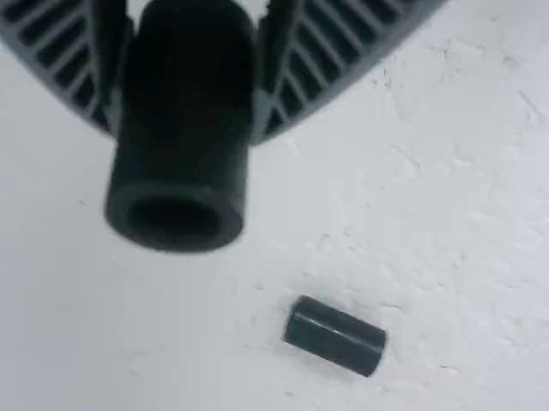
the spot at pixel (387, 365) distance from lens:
10.0 in
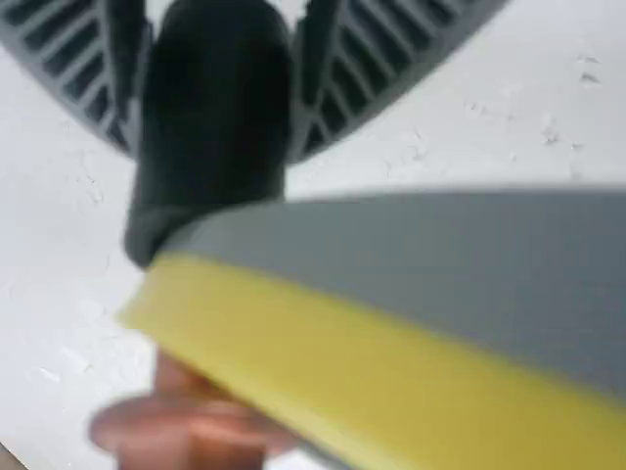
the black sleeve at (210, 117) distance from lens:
2.7 in
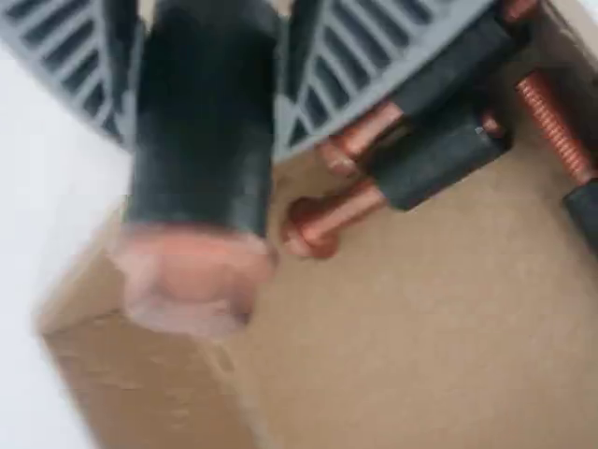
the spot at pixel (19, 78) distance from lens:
8.5 in
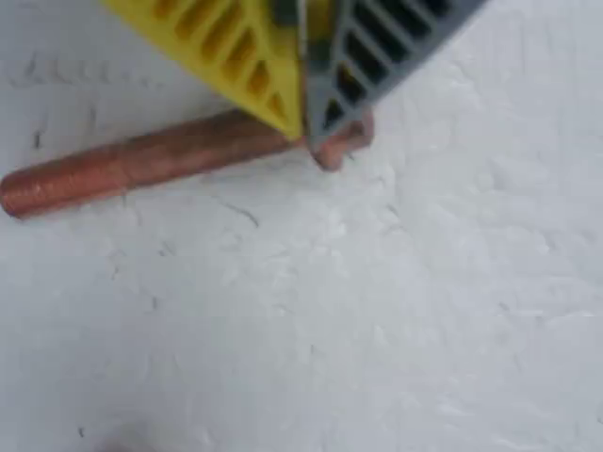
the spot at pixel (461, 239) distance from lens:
5.5 in
